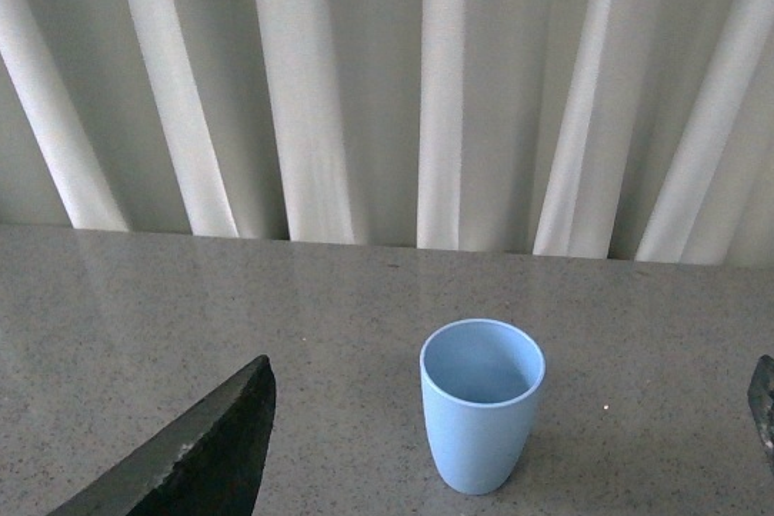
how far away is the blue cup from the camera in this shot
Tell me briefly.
Estimated at 12.6 inches.

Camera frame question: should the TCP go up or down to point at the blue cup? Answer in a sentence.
Shift down.

